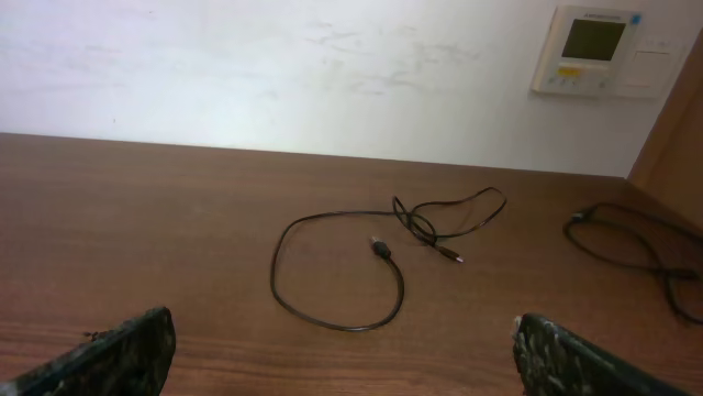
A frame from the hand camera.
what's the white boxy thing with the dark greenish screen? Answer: a wall-mounted control panel
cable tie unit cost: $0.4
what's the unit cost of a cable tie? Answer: $0.4
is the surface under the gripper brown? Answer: yes, it's brown
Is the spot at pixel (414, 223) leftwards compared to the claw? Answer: no
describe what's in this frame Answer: Two black cables lie on a brown wood surface against a white wall with a control panel, with dark gripper fingers at the bottom corners.
